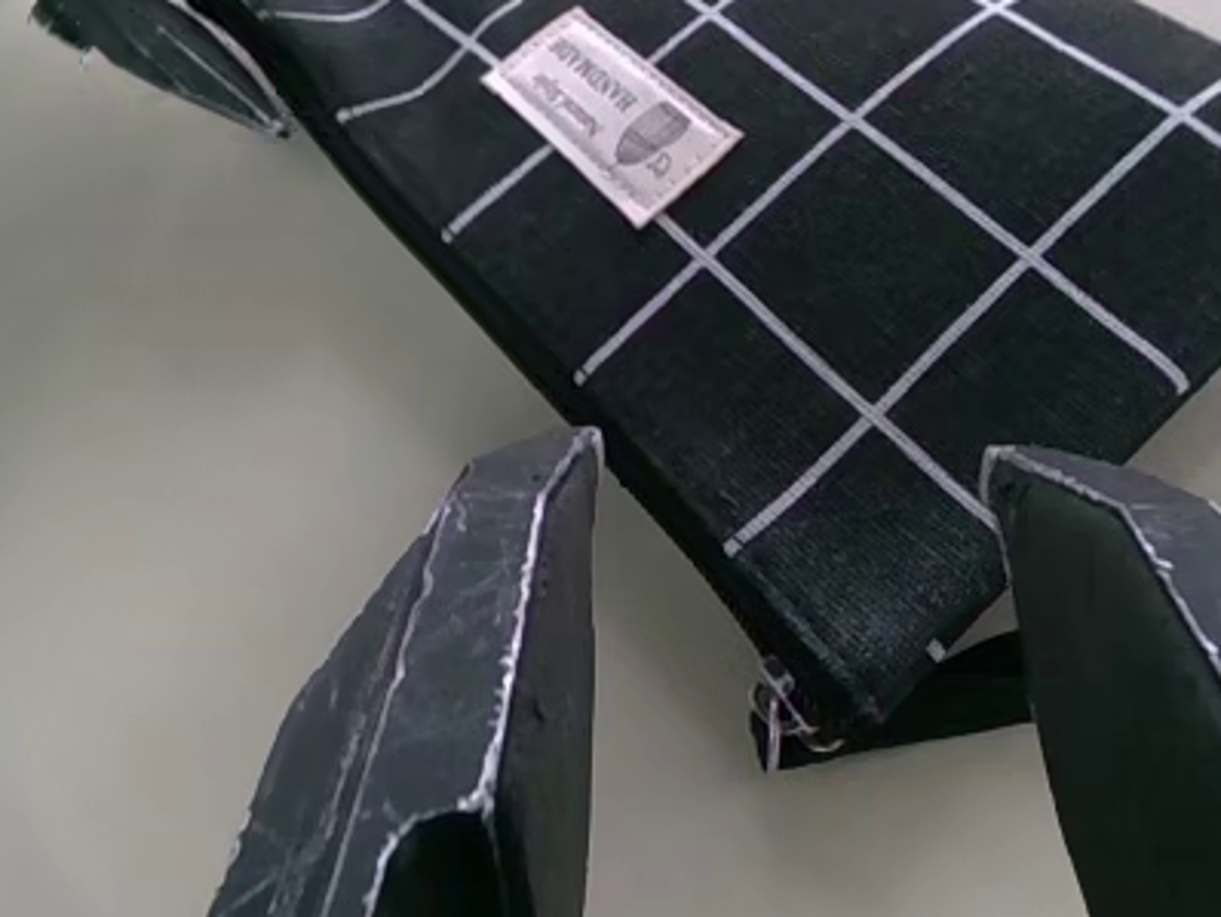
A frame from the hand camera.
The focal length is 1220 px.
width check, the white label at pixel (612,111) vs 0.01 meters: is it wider yes
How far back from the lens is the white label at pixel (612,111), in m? 0.237
